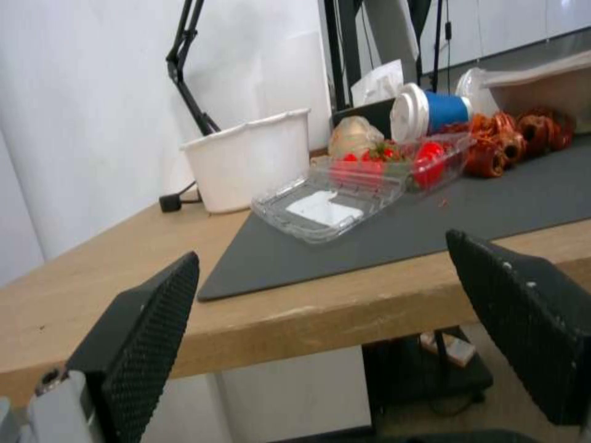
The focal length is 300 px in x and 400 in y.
is the spot at pixel (428, 99) behind the spot at pixel (25, 124) depth-wise
A: No
B: Yes
=> A: No
is the spot at pixel (464, 416) behind the spot at pixel (352, 199) depth-wise
A: Yes
B: No
=> A: Yes
is the spot at pixel (165, 322) behind the spot at pixel (364, 317) depth-wise
A: No
B: Yes
=> A: No
What is the depth value of the spot at pixel (364, 298)?
A: 17.9 cm
B: 26.3 cm
=> A: 17.9 cm
Tell me the distance between the spot at pixel (25, 124) and the spot at pixel (364, 298).
A: 28.1 cm
B: 54.3 cm
C: 105.0 cm
=> C: 105.0 cm
What's the straight distance from the spot at pixel (364, 317) over to the spot at pixel (428, 99)?
A: 22.6 cm
B: 39.8 cm
=> B: 39.8 cm
